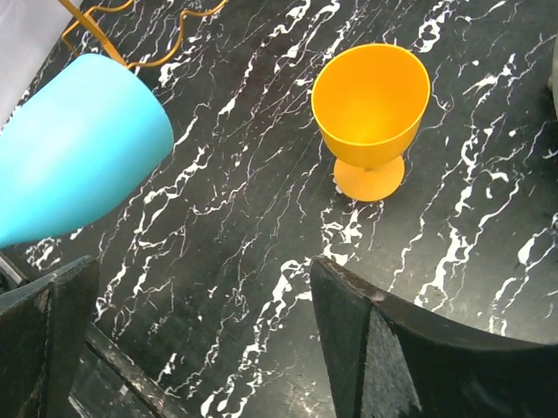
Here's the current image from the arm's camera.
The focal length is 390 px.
(1) What's the minimum gripper opening that fits around the yellow goblet in cm?
Solution: roughly 8.0 cm
(2) What's the depth to the yellow goblet in cm?
Solution: roughly 33.2 cm
